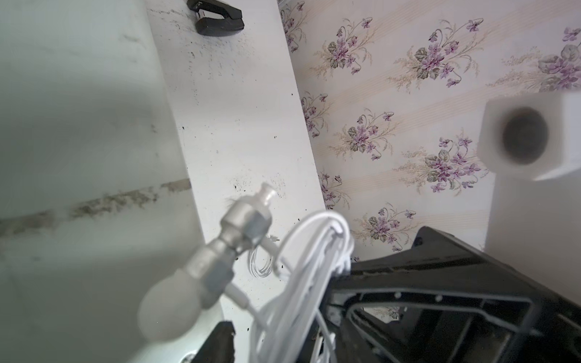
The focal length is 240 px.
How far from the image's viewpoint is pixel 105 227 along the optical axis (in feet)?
0.287

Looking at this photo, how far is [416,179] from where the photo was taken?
60.1 centimetres

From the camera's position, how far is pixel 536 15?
449 millimetres

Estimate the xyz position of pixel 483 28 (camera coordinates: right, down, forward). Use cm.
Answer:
(37.0, -27.3, 49.0)

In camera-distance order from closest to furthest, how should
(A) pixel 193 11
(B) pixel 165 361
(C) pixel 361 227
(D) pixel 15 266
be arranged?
(D) pixel 15 266 → (B) pixel 165 361 → (A) pixel 193 11 → (C) pixel 361 227

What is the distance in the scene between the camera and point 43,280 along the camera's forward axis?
0.239 ft

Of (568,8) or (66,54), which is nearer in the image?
(66,54)

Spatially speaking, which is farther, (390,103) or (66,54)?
(390,103)

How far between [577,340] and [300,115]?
59.2 cm

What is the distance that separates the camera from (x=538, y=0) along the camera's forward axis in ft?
1.458

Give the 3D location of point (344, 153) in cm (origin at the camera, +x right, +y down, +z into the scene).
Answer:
(14.9, -7.1, 69.1)

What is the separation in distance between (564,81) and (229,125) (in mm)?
590

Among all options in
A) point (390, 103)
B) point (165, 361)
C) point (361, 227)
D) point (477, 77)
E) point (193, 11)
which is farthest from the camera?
point (361, 227)

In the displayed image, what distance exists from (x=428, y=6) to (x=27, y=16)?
65.4 centimetres

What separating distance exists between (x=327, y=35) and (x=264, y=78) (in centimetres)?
24.5

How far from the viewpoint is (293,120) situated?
0.606 meters

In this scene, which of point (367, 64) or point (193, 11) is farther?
point (367, 64)

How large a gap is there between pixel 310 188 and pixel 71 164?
1.784 ft

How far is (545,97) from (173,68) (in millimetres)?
413

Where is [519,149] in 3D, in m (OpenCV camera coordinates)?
(0.092, -0.012, 0.101)

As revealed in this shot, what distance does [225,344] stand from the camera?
79mm

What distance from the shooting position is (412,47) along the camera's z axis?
56.0cm

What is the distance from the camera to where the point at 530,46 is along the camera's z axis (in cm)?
45.9
